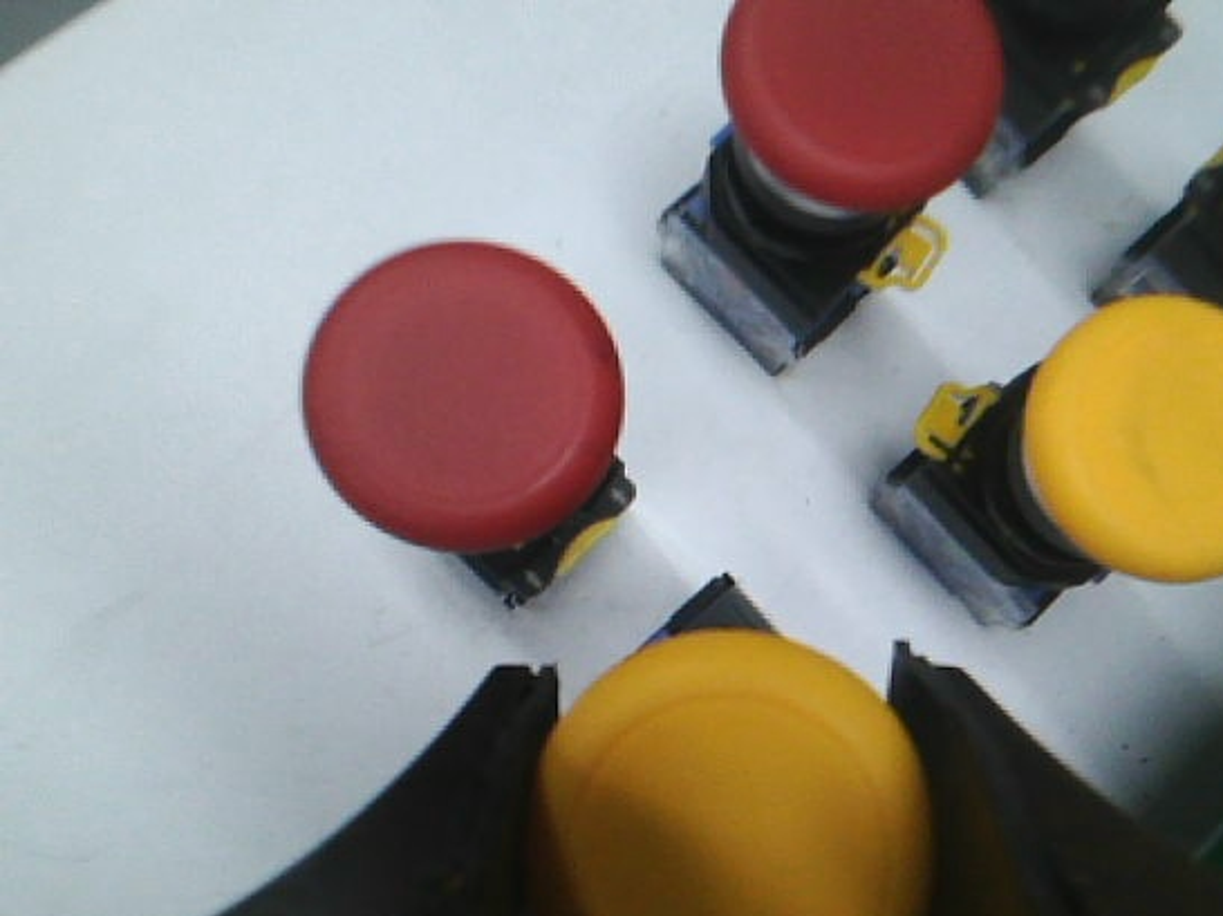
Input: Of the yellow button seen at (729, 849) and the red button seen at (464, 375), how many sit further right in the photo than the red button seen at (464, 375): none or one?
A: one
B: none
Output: A: one
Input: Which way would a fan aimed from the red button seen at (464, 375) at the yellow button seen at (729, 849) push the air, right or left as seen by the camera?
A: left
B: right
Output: B: right
